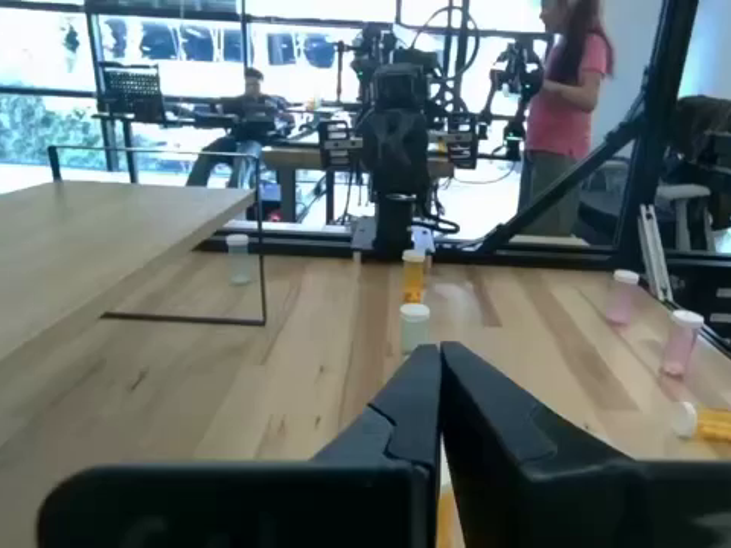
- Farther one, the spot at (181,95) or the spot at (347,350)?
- the spot at (181,95)
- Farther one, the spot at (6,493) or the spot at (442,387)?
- the spot at (6,493)
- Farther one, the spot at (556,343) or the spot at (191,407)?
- the spot at (556,343)
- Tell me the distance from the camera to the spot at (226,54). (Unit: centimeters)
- around 376.8cm
